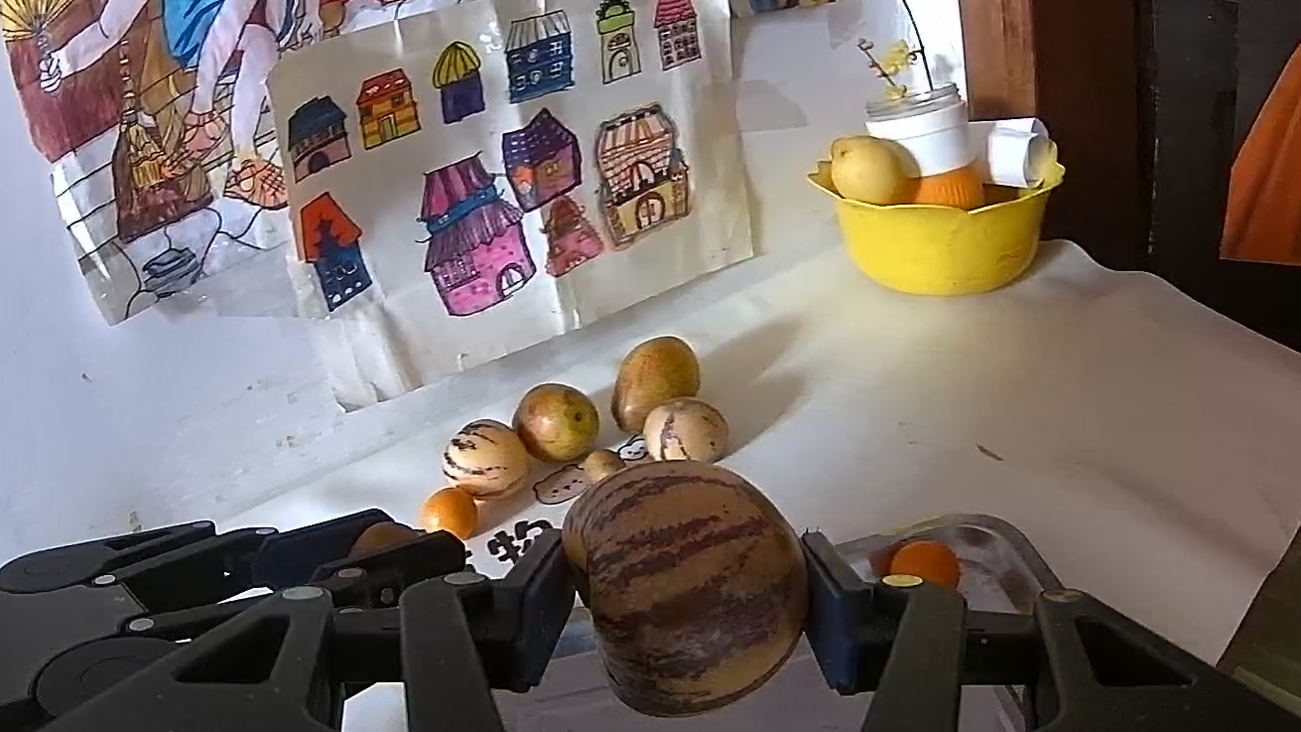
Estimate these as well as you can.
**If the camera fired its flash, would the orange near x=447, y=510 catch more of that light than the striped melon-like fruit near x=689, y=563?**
no

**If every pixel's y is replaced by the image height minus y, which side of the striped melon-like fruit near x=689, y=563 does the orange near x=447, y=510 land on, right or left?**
left

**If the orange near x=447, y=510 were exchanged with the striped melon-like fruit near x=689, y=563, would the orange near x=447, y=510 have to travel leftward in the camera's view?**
no

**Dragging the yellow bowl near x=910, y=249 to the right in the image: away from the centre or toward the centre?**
away from the centre

